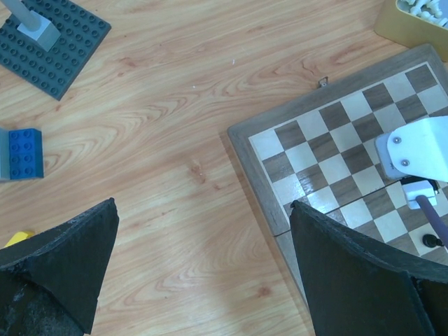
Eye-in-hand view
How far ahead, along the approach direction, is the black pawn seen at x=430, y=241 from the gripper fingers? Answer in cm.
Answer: The black pawn seen at x=430, y=241 is 7.5 cm ahead.
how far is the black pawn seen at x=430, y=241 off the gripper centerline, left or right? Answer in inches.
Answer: Estimate: 10.3 in right.
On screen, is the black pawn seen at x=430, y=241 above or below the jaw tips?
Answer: In the image, the black pawn seen at x=430, y=241 is below the jaw tips.
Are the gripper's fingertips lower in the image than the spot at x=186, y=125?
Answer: Yes.
